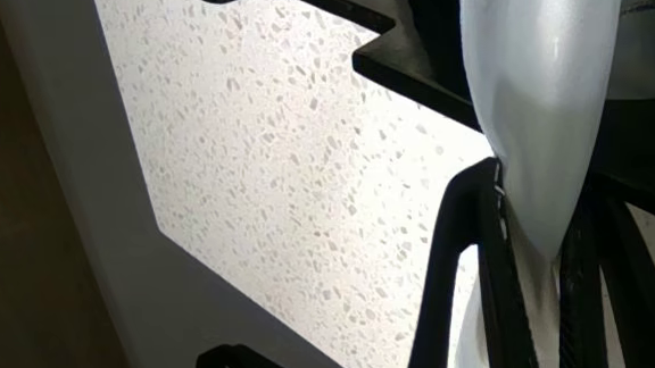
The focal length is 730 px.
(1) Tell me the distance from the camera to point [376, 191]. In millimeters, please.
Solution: 256 mm
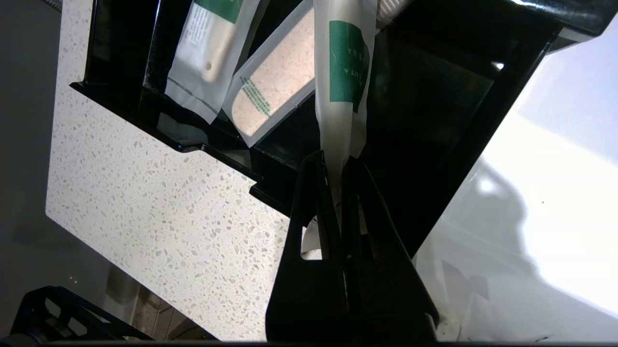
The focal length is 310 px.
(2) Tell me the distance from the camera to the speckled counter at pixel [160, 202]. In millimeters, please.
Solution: 254 mm
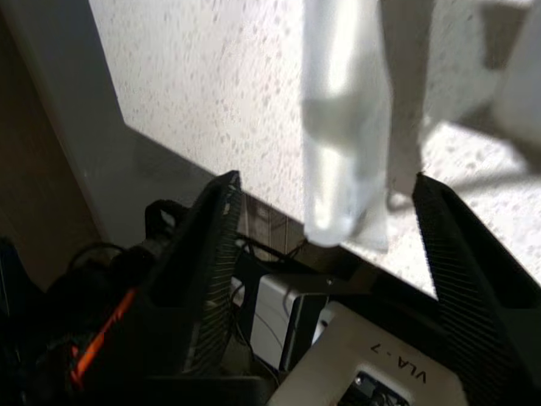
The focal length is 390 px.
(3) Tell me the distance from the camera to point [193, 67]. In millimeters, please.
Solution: 292 mm
